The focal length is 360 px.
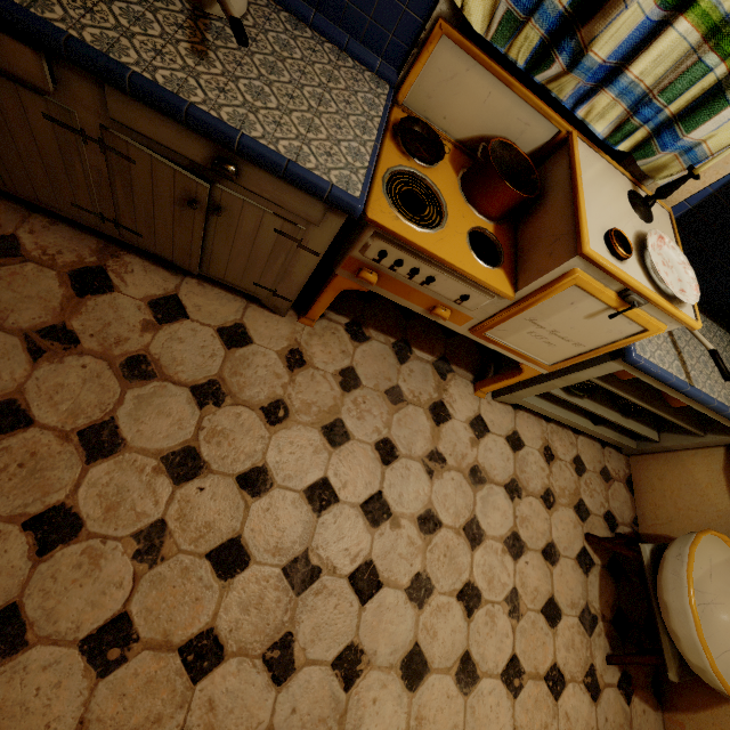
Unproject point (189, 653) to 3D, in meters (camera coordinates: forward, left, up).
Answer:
(1.19, 0.57, -0.94)

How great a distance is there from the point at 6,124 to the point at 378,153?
3.61ft

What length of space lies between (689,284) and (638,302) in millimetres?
284

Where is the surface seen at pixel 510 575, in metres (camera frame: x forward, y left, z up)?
(1.85, -0.74, -1.07)

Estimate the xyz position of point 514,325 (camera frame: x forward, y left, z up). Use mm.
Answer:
(1485, -610, 160)

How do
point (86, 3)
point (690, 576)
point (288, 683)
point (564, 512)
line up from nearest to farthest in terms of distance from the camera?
point (86, 3) → point (288, 683) → point (690, 576) → point (564, 512)

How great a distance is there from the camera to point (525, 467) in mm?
2143

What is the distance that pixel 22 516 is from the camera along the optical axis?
112 centimetres

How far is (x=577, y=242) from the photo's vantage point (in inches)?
44.0

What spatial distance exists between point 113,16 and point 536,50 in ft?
3.87

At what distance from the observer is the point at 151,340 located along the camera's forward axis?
144 cm

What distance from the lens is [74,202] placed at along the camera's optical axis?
129 centimetres

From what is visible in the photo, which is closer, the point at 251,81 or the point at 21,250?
the point at 251,81

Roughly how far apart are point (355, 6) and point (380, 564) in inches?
80.5

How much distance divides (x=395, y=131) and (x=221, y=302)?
0.98 m

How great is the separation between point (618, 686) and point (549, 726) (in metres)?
0.56

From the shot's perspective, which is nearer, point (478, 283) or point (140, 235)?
point (478, 283)

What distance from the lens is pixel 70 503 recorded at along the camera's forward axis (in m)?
1.18

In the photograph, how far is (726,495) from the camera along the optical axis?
2.11m

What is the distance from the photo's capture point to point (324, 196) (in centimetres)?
104

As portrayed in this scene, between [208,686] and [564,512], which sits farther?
[564,512]

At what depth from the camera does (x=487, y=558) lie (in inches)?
71.9

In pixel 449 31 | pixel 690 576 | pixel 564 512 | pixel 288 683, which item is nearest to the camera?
pixel 449 31
